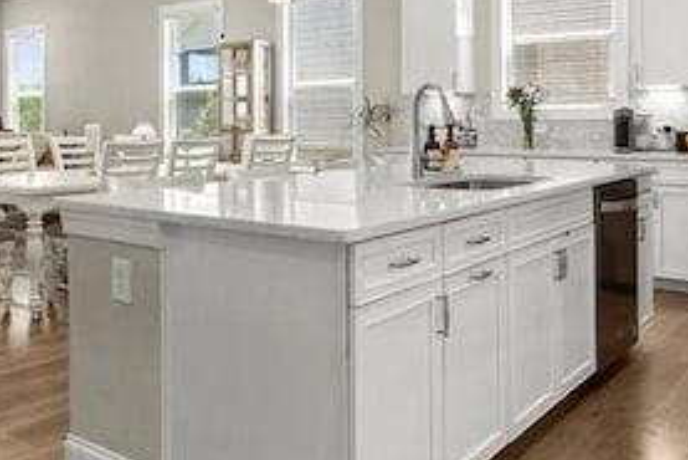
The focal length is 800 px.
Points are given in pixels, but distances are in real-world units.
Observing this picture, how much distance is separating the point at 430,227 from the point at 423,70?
4441 mm

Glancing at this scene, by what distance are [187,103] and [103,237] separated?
261 inches

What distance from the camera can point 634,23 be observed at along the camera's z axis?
551cm

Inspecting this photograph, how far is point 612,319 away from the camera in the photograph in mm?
3677

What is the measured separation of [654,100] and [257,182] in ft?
12.4

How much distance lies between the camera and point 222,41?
8088 mm

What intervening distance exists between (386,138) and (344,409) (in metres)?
5.21

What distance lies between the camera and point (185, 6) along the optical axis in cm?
834

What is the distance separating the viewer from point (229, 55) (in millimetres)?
7735

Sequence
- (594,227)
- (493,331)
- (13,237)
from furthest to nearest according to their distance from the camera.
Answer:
(13,237) > (594,227) > (493,331)

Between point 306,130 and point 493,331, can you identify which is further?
point 306,130

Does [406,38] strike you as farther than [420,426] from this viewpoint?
Yes

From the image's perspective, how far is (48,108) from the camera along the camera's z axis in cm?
998

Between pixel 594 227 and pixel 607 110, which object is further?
pixel 607 110

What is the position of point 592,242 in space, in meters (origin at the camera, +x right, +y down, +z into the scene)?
(0.98, 0.03, 3.44)

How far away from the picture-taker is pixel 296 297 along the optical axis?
1984 millimetres

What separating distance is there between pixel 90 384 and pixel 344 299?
1.02m

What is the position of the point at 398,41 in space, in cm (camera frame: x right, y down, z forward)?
(45, -163, 683)

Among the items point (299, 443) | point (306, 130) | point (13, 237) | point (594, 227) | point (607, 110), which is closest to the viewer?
point (299, 443)

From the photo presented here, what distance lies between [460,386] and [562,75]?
13.7 feet

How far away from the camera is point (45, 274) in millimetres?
4451

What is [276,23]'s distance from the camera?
7.63m

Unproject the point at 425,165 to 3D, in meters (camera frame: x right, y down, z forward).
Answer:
(0.34, -0.29, 3.52)
